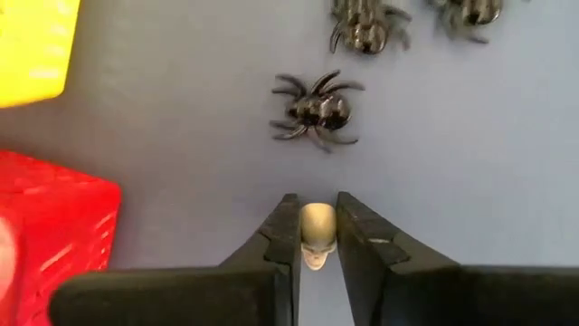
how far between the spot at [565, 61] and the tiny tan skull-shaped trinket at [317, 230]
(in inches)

4.0 inches.

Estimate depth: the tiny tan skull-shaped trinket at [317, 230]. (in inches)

3.8 inches.

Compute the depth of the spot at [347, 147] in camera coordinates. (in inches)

4.2 inches.

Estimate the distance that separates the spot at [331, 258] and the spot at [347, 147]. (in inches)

1.7 inches.

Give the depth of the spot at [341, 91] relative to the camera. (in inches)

4.1 inches.

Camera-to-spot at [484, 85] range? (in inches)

4.0 inches.

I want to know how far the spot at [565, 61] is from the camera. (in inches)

3.9 inches.

